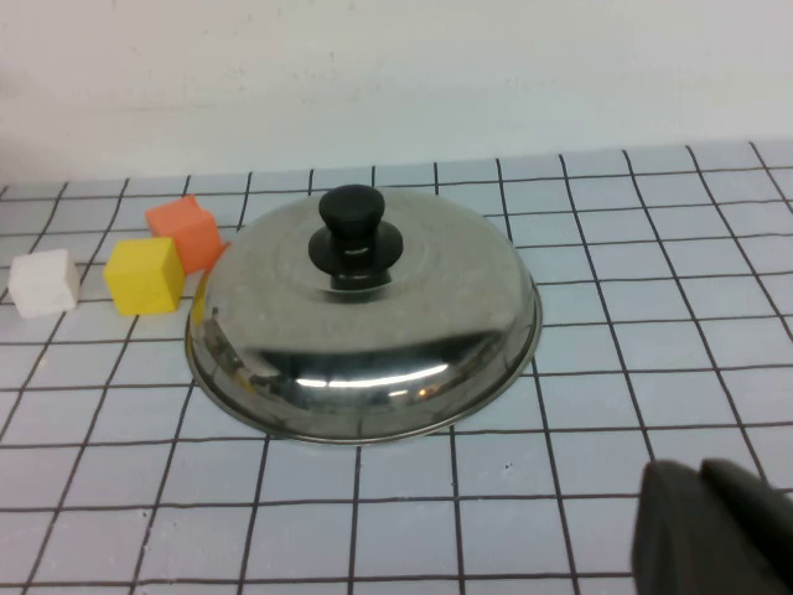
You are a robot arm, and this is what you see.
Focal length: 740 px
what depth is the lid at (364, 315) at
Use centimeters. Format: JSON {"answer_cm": 42.5}
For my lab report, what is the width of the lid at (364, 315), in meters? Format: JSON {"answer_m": 0.155}
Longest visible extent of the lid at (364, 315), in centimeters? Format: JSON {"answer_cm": 22.3}
